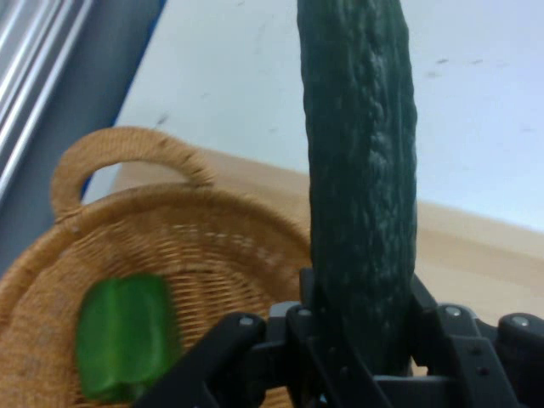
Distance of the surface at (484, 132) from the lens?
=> 0.455 meters
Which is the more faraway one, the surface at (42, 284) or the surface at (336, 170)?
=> the surface at (42, 284)
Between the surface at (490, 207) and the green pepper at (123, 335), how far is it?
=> 0.296 meters
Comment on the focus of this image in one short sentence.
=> The image is somewhat soft and blurry overall.
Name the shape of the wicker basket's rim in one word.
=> Round
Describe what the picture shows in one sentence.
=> A black gripper holds a dark green cucumber over a table, beside a round wicker basket with a green pepper in it.
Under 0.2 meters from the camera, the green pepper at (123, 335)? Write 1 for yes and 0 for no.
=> 0
